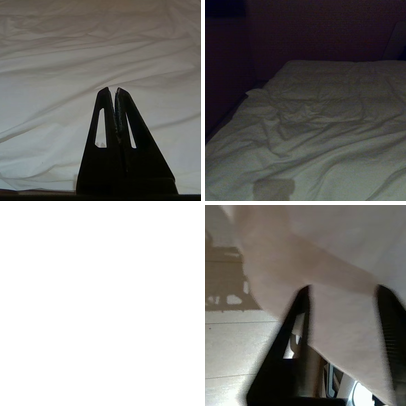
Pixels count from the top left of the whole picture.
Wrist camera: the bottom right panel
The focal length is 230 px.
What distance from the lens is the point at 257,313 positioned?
77.0 cm

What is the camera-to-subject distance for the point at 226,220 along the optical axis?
67.2 centimetres

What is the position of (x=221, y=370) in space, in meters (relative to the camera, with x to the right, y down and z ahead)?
(-0.288, 0.224, 0.798)

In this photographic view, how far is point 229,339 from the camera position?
772 mm

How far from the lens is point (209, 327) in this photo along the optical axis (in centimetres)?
74.6

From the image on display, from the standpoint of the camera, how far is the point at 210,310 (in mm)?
730

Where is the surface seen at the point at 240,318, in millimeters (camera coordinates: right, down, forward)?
(-212, 41, 760)

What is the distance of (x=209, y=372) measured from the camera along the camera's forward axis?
0.790 m

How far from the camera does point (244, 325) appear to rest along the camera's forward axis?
30.32 inches

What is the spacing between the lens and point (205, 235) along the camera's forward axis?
0.666 m

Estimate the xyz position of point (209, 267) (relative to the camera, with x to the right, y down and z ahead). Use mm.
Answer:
(-286, -114, 694)

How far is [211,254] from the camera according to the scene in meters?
0.685
